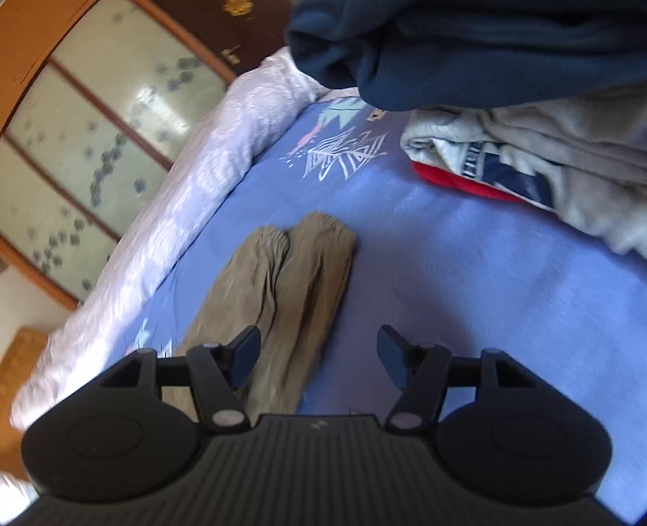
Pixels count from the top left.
Pixel [108, 112] has a depth from the camera of 60.8 inches.
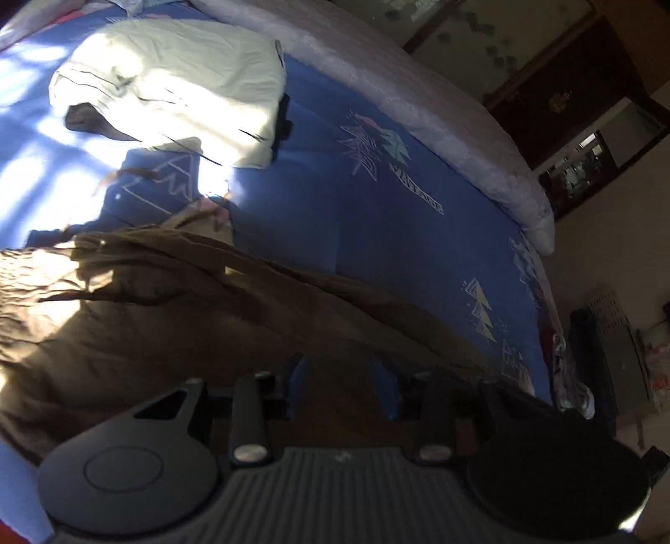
Pixel [171, 272] has a depth from the camera of 8.3 inches.
